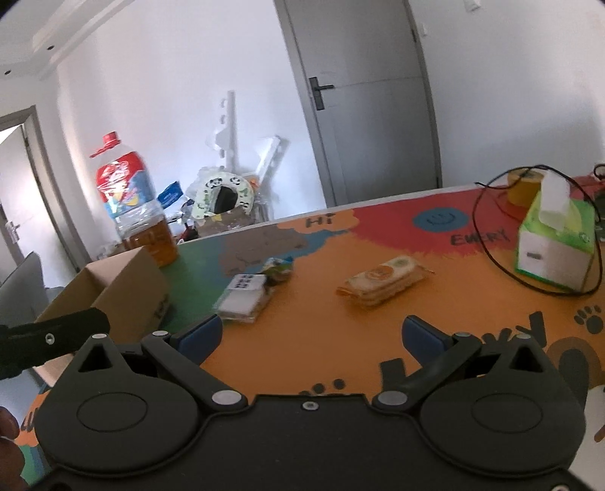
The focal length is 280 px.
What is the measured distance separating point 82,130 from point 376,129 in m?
2.490

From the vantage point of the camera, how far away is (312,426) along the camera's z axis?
0.049 metres

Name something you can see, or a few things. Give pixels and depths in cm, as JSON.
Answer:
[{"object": "cracker pack", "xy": [381, 281], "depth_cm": 28.8}, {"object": "tissue box", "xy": [552, 245], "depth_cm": 21.2}, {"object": "bench", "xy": [340, 340], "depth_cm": 26.5}]

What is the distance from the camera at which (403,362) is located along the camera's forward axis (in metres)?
0.222

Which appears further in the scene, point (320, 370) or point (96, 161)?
point (96, 161)

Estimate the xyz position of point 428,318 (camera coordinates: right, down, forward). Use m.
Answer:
(0.116, 0.068, 0.257)

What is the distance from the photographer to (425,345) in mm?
99

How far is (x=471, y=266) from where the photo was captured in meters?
0.303

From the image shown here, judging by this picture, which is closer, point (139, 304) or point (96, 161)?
point (139, 304)

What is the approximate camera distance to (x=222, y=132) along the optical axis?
1.684m

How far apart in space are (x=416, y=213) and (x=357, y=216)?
106 mm

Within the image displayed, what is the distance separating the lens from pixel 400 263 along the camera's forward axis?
0.306 m

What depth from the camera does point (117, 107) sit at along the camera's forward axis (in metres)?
1.661

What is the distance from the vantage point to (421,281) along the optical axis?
0.308 metres

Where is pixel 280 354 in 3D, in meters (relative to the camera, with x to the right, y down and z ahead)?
(-0.030, 0.104, 0.266)

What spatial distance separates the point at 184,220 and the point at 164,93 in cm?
97.6

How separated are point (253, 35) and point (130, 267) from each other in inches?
71.73

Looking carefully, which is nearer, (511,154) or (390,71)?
(511,154)
